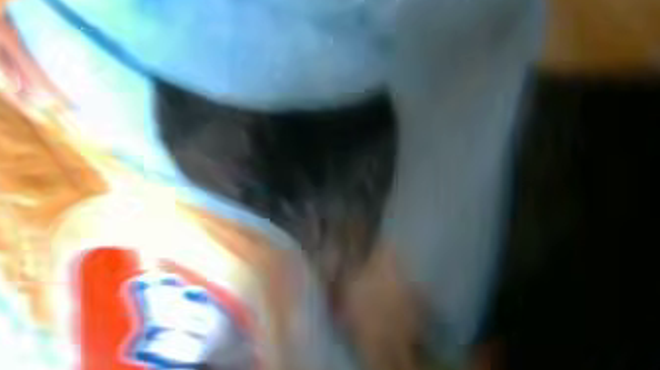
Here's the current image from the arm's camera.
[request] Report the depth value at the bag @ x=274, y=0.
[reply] Roughly 76 millimeters.
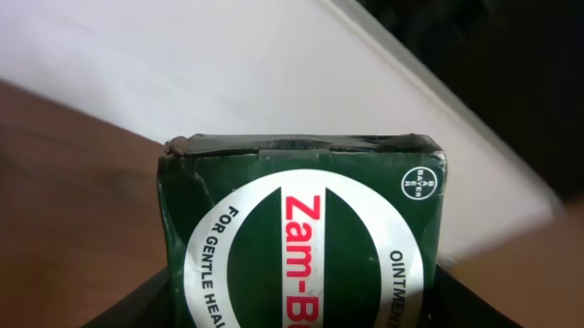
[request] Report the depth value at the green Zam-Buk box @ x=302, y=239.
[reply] Roughly 70 millimeters.
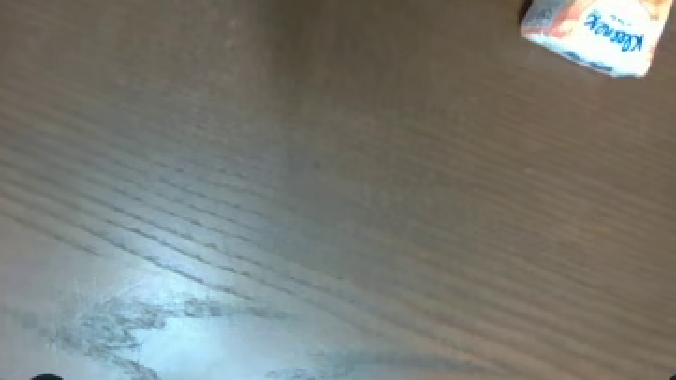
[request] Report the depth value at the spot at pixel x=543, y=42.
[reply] Roughly 263 millimeters.
